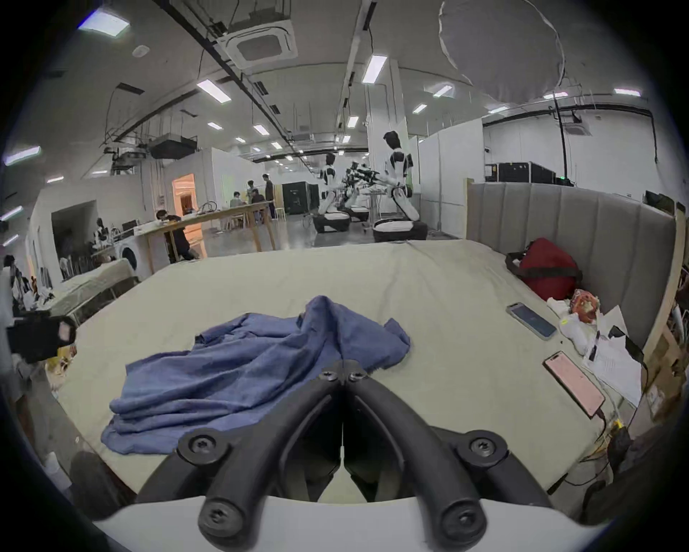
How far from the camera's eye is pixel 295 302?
1.763ft

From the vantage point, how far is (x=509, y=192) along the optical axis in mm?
656

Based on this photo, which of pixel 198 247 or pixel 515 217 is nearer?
pixel 515 217

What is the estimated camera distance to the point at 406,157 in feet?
6.924

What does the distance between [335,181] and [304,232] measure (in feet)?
4.416

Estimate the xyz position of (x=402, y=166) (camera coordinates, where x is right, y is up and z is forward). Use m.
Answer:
(0.689, 1.302, 2.144)

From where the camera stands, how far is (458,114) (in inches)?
234.34

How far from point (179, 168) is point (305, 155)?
499.6 cm

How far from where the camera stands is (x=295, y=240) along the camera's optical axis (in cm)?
367.5

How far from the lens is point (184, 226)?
168.7cm

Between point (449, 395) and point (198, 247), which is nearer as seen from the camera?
point (449, 395)

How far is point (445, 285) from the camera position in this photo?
1.846ft

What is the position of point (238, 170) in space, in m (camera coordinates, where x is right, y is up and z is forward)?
(-4.291, 4.235, 6.795)

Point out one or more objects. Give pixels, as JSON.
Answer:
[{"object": "red bag", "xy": [546, 269]}]

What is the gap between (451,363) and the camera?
0.977 feet

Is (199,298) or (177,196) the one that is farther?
(177,196)

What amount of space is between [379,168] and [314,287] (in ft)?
18.867

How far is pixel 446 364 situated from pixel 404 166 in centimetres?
242.8
